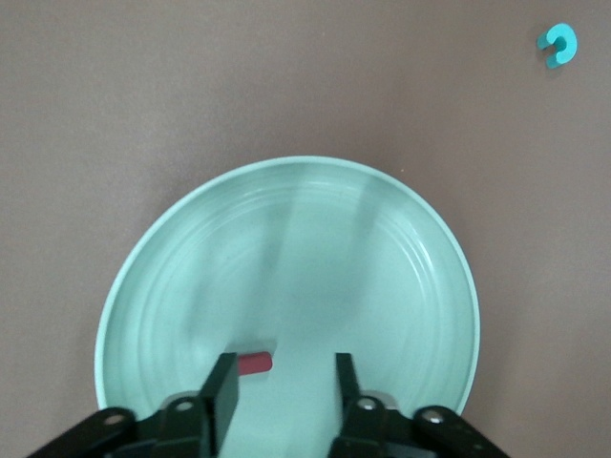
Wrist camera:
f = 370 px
<question>Depth of the surface at [22, 78] from the viewer?</question>
<answer>roughly 17.2 cm</answer>
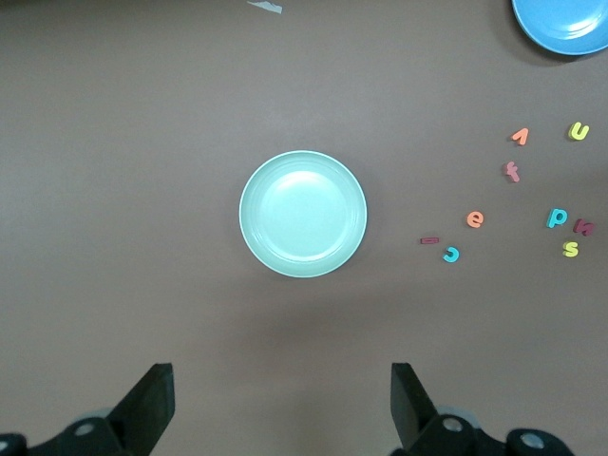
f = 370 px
<question>Depth of the surface at [32, 28] from the viewer?</question>
<answer>roughly 56.1 cm</answer>
